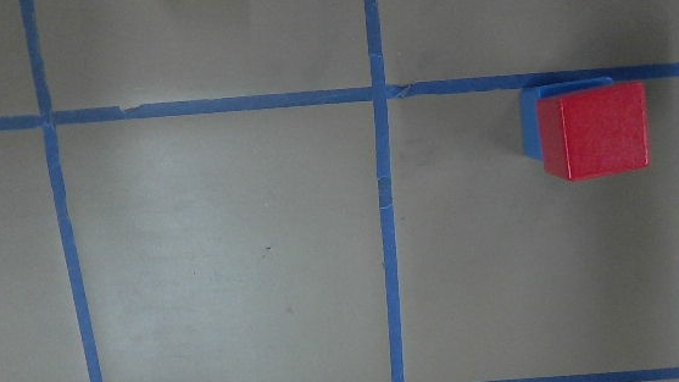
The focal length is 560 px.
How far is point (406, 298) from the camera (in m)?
0.449
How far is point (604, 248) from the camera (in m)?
0.441
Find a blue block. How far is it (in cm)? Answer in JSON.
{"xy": [528, 101], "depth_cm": 39.2}
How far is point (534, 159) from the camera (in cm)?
42.5
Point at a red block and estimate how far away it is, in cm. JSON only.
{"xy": [593, 128], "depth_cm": 32.5}
